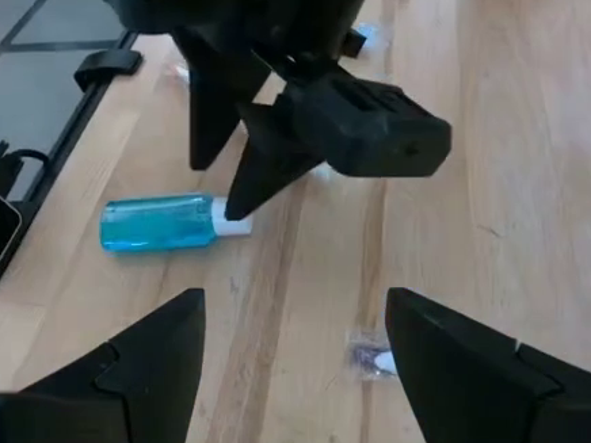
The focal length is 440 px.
**Question:** For this image, determine the depth of the spot at (208, 310). Measure in cm.
**Answer:** 23.2 cm

**Question:** I want to know how far the spot at (244, 222) is from the spot at (6, 73). Measure in cm.
**Answer:** 215.6 cm

**Question:** how far is it the spot at (536, 361) to the spot at (297, 289)
Measure in cm.
**Answer:** 16.8 cm

**Question:** How far off is the spot at (275, 29) from whoever took this picture? Measure in cm.
**Answer:** 17.3 cm

